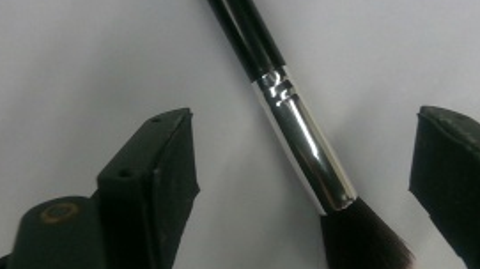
Input: How much does the chrome ferrule at column 317, row 169 measure along its longest side?
Output: 4.6 centimetres
Input: At what distance from the camera does the makeup brush at column 367, row 255 appear?
Output: 11.6 centimetres
Input: The chrome ferrule at column 317, row 169: how wide?
Output: 1.2 centimetres
Input: How far is the chrome ferrule at column 317, row 169 from where the picture was taken?
Output: 11.7 centimetres
